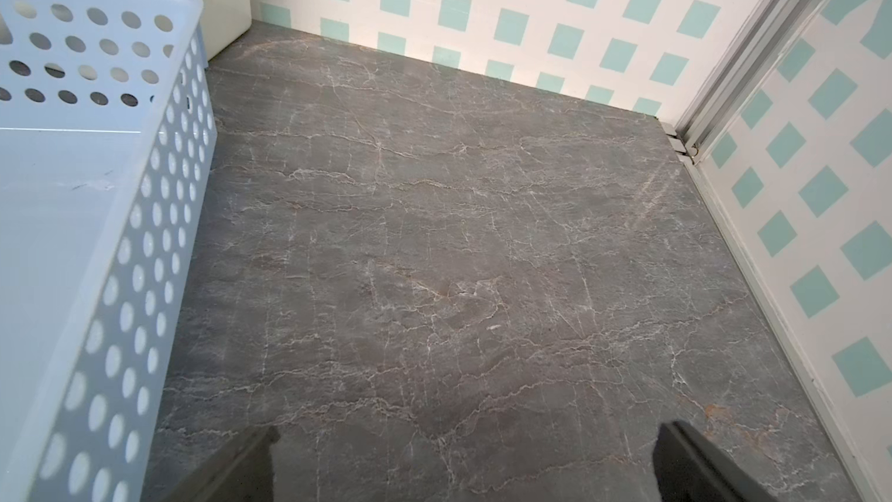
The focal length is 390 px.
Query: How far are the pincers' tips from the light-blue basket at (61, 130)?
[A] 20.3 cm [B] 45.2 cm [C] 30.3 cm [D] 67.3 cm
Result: C
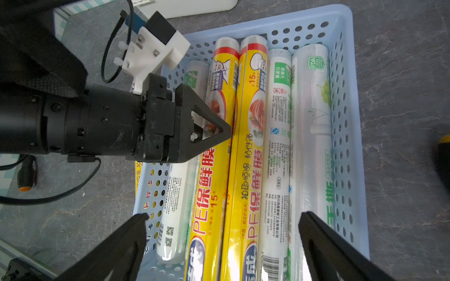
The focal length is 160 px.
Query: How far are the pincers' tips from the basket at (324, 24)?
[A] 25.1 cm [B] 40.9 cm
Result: A
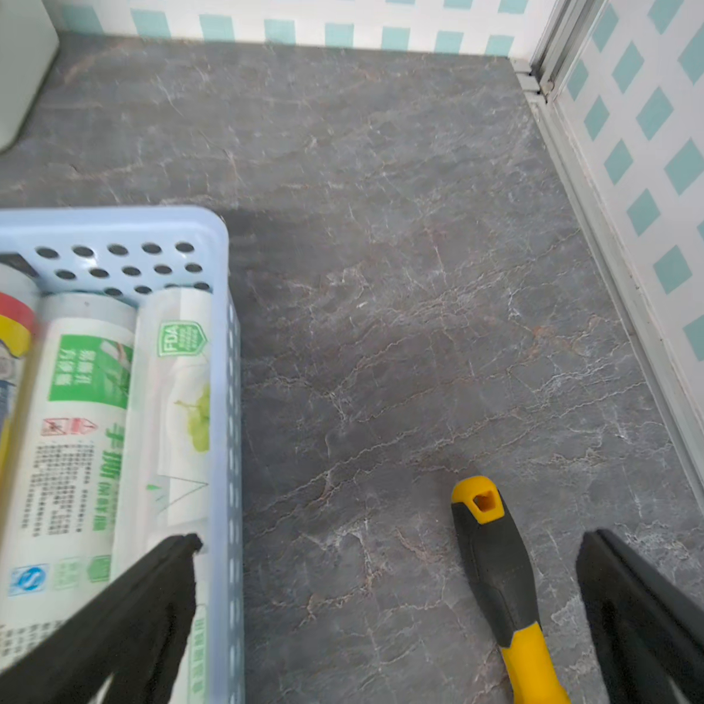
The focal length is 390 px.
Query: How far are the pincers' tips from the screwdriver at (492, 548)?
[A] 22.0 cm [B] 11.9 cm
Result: B
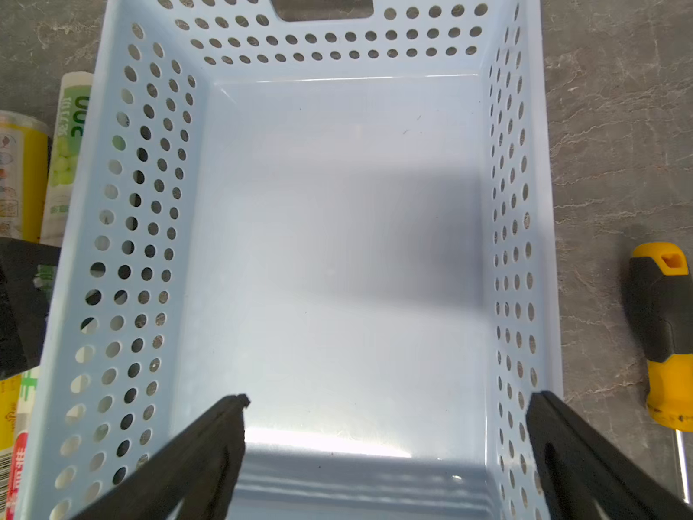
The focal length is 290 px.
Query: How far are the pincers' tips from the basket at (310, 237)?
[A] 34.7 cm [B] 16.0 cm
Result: B
